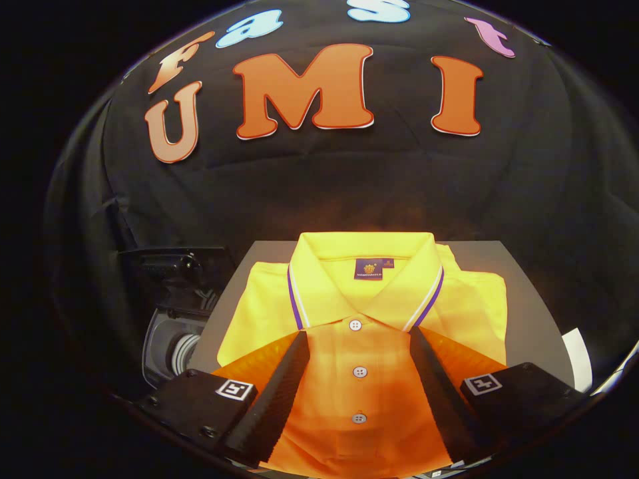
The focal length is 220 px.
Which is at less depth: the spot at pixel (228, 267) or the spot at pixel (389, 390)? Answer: The spot at pixel (389, 390).
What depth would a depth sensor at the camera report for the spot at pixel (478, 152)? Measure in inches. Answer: 18.6 inches.
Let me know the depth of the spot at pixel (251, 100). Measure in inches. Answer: 18.8 inches.
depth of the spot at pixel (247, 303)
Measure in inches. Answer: 8.7 inches.
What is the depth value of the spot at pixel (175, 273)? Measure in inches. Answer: 15.8 inches.
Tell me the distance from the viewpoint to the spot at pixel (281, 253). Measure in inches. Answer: 12.6 inches.
